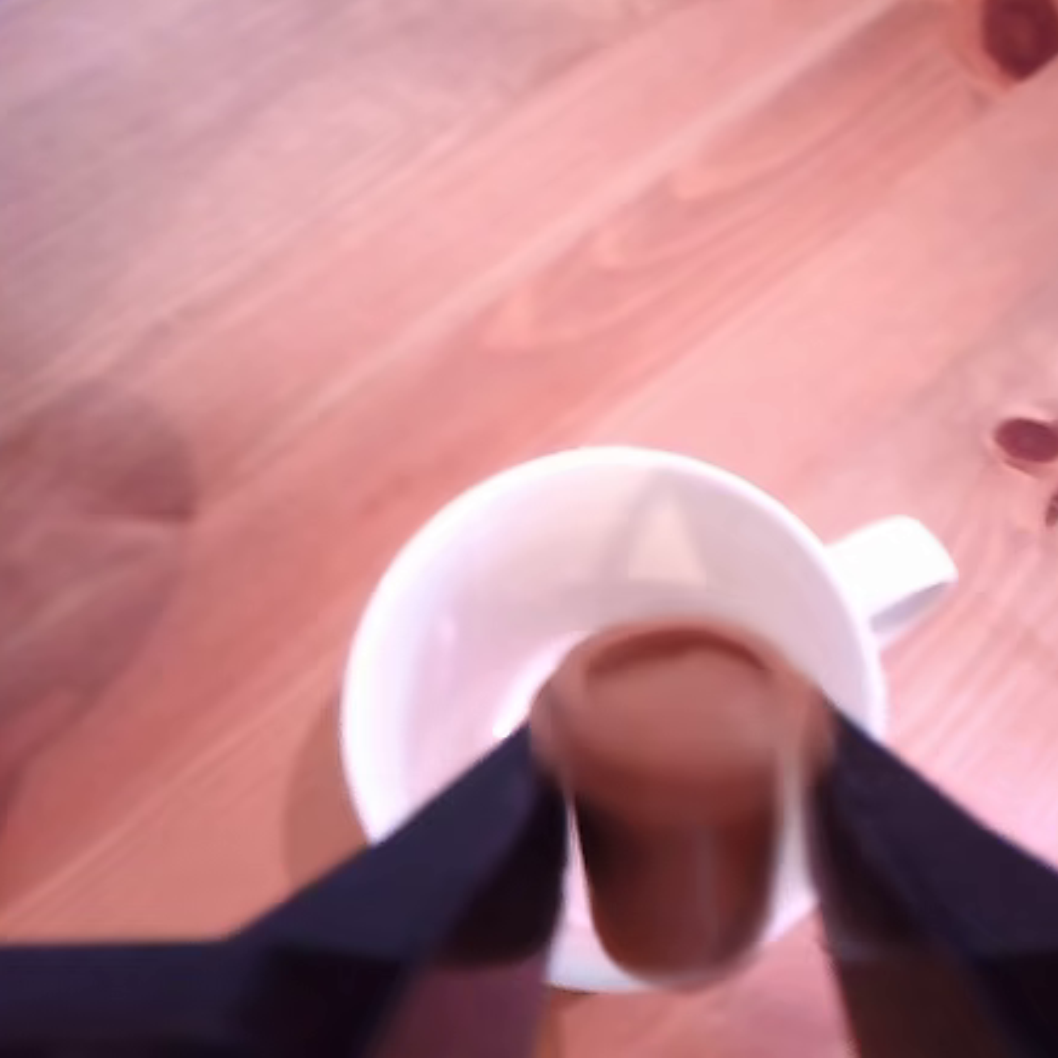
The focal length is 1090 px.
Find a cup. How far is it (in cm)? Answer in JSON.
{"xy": [583, 542], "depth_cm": 18.9}
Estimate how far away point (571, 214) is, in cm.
29.5
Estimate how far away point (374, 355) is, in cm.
27.6
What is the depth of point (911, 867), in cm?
8.6
